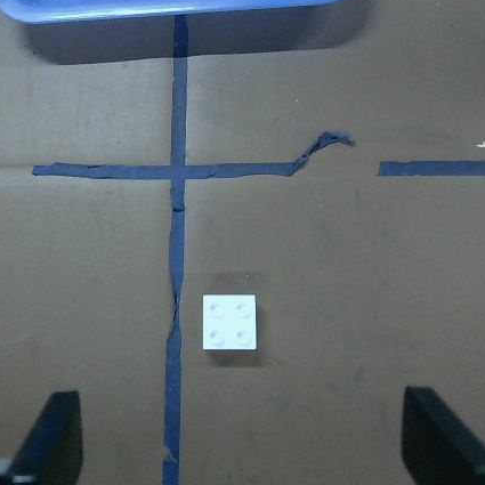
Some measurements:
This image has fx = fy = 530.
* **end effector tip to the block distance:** 157 mm
